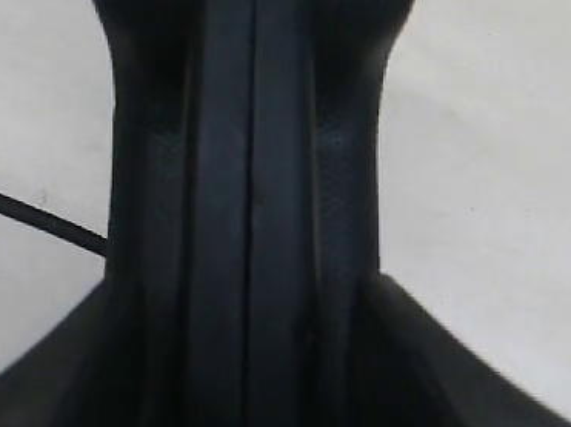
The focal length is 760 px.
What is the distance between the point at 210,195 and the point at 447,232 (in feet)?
0.82

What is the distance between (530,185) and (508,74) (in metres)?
0.05

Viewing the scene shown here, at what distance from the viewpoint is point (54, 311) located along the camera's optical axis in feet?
1.05

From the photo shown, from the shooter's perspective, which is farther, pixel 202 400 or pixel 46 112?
pixel 46 112

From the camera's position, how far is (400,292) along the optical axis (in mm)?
113

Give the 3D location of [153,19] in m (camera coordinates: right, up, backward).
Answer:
(-0.022, 0.032, -0.122)

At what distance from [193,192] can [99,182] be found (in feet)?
0.76

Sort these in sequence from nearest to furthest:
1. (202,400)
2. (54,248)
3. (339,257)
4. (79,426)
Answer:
(79,426)
(202,400)
(339,257)
(54,248)

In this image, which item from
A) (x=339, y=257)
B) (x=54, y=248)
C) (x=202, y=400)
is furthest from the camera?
(x=54, y=248)

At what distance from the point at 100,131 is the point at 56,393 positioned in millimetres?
268

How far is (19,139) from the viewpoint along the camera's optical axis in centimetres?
32.9

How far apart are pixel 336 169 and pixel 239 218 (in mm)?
33

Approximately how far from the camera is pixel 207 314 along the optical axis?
0.10 m

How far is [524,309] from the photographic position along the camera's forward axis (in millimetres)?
342

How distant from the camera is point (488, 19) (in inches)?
14.23

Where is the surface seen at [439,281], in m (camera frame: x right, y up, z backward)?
(0.066, -0.029, -0.340)

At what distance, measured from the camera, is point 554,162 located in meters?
0.35

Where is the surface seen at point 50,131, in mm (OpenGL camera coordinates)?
(-105, 37, -331)

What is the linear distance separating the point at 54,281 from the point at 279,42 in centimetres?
23.6

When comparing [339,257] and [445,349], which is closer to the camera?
[445,349]

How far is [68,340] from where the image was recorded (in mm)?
92

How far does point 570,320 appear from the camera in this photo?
344 mm

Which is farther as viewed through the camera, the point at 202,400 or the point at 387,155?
the point at 387,155
